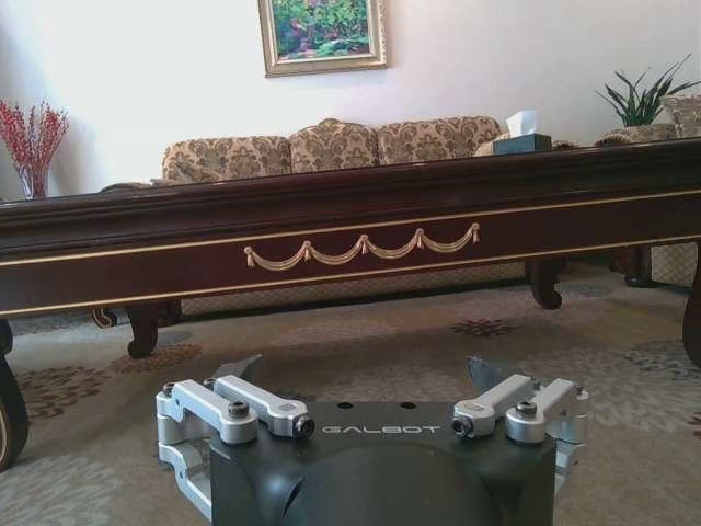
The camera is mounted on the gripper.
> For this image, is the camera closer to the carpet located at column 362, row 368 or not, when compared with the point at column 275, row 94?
yes
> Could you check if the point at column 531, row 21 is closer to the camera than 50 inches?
no
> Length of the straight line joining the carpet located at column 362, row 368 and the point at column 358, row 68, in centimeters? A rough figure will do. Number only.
222
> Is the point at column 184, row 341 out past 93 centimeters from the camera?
yes
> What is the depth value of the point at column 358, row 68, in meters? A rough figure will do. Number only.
2.76
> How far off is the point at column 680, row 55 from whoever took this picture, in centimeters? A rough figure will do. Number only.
288
